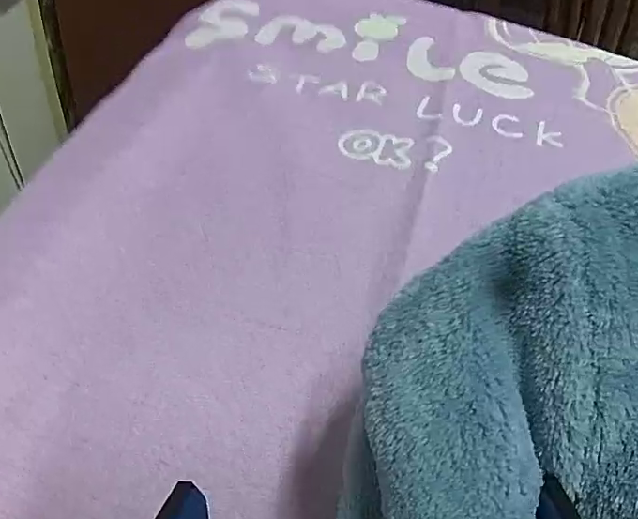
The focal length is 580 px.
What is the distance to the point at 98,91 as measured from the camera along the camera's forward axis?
3.923 ft

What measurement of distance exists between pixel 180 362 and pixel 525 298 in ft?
0.43

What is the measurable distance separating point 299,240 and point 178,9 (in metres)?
0.95

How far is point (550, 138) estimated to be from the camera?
314mm

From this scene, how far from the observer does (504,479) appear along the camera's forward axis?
96 millimetres

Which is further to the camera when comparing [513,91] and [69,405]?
[513,91]

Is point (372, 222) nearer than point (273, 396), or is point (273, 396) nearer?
point (273, 396)

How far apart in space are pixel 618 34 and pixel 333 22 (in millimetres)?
570

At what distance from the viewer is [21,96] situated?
1107 millimetres

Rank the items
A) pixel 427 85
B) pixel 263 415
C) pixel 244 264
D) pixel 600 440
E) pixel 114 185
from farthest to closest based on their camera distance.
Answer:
1. pixel 427 85
2. pixel 114 185
3. pixel 244 264
4. pixel 263 415
5. pixel 600 440

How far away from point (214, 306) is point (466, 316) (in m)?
0.13

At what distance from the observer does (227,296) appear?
225mm

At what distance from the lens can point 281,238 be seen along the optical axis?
0.25 m

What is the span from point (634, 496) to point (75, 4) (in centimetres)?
127.0

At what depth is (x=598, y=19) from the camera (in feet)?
2.32

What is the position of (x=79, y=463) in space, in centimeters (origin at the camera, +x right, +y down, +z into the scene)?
(-8.2, 6.5, 17.3)

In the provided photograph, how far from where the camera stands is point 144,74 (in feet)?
1.16

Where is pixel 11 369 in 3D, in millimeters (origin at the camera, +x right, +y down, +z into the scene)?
(-119, 38, 198)

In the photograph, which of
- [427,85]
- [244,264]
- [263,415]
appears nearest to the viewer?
[263,415]

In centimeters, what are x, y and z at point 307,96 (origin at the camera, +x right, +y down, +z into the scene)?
(-0.8, -9.6, 33.2)

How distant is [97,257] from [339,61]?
0.675 feet

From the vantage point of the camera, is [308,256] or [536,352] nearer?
[536,352]

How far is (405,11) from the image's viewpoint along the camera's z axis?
420 millimetres
